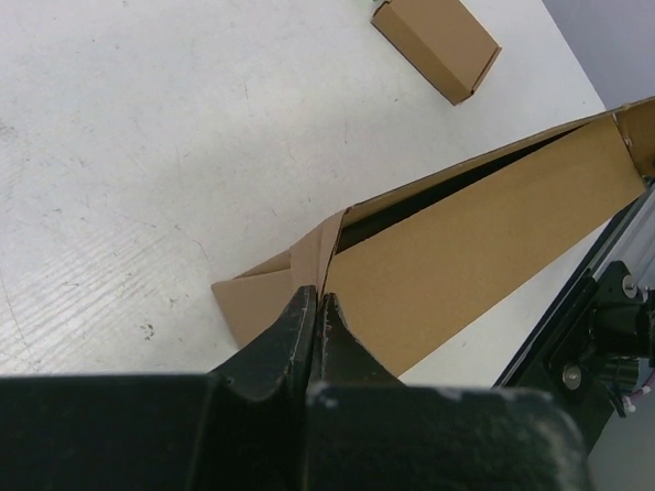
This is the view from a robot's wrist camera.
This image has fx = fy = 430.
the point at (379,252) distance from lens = 18.7 cm
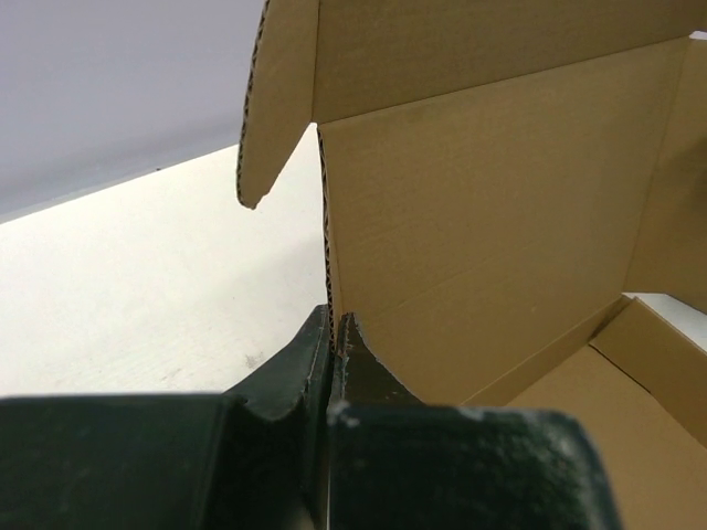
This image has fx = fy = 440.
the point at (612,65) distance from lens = 20.9 cm
